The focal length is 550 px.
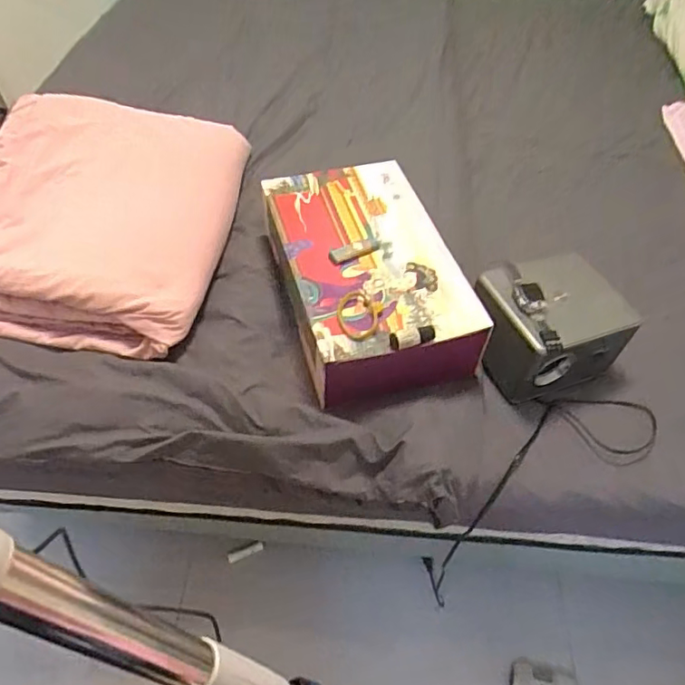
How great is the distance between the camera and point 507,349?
80.3 centimetres

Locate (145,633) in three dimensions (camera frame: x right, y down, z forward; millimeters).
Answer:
(-89, 131, 248)

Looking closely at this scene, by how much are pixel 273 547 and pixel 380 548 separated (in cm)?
23.0

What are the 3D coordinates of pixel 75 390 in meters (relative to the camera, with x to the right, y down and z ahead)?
(-0.369, 0.067, 0.762)

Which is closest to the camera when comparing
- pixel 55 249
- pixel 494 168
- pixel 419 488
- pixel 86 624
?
pixel 86 624

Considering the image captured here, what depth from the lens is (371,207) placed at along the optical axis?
0.921 m

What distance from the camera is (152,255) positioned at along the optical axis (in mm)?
863

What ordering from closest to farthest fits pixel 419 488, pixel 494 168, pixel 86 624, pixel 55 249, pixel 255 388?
pixel 86 624 < pixel 419 488 < pixel 255 388 < pixel 55 249 < pixel 494 168

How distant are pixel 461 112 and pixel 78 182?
1106 millimetres

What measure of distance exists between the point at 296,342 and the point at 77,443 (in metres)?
0.339

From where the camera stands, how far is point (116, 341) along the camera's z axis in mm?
810

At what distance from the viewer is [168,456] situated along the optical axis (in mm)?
766

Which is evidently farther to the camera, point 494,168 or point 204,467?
point 494,168

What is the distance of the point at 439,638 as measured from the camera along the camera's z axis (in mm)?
1218

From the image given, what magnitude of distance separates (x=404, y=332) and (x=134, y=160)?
60.0 cm

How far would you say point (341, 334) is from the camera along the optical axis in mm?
744

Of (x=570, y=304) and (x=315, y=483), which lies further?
(x=570, y=304)

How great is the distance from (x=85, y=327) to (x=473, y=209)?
0.858m

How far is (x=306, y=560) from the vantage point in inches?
46.85

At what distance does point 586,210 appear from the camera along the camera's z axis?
4.201ft

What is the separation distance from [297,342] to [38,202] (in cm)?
49.4

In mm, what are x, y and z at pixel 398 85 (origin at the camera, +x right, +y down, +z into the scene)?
(148, -680, 1457)
